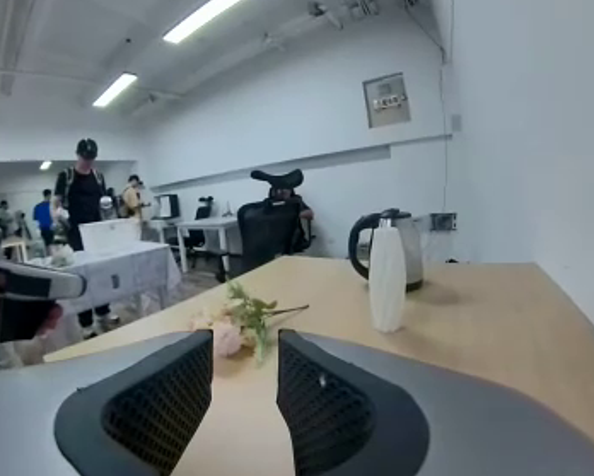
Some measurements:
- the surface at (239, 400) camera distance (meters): 0.36
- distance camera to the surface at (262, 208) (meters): 1.58
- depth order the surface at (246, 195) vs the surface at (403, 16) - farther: surface at (246, 195)
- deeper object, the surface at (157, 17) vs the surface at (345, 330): surface at (157, 17)
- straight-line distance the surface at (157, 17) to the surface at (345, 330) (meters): 3.68
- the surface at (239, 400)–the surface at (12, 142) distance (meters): 5.26
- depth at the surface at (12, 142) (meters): 2.44
